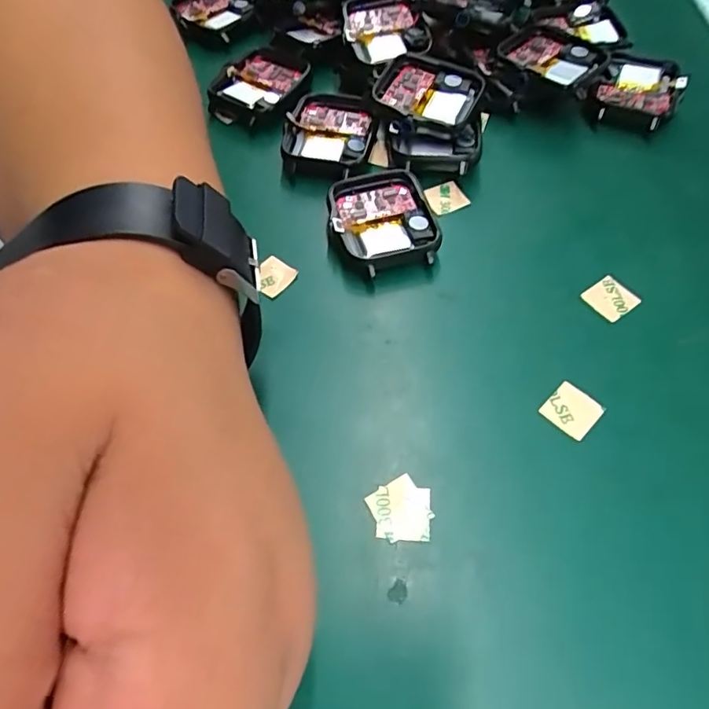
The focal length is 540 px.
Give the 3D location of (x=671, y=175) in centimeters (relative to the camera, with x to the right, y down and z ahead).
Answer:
(13.2, -7.5, 22.6)

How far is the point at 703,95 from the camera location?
9.56 inches

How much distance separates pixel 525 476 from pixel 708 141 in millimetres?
179

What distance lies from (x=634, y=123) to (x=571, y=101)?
2.9 centimetres

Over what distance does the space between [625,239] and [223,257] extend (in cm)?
16.3

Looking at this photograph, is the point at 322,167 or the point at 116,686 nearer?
the point at 116,686

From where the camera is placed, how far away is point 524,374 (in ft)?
0.605

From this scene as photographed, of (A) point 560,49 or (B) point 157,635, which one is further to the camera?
(A) point 560,49

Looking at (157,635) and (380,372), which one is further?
(380,372)

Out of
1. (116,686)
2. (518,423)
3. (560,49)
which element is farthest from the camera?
(560,49)

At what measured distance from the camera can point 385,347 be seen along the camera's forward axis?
0.189m

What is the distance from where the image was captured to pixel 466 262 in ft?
0.691

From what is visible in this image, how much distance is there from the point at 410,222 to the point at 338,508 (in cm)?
10.9

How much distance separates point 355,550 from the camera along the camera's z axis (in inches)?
6.09

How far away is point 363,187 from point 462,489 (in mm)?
123

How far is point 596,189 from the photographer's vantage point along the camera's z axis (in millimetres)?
222

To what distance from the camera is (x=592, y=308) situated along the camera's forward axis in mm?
194

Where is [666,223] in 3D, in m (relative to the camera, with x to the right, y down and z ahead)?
(0.124, -0.052, 0.216)

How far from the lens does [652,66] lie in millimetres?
250

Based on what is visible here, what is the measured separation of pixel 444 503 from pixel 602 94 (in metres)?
0.198

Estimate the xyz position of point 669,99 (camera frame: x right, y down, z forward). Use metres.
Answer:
(0.139, -0.112, 0.239)

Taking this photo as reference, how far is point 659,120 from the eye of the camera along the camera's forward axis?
0.233 meters

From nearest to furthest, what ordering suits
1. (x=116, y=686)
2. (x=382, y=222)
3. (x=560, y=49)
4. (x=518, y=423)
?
(x=116, y=686)
(x=518, y=423)
(x=382, y=222)
(x=560, y=49)
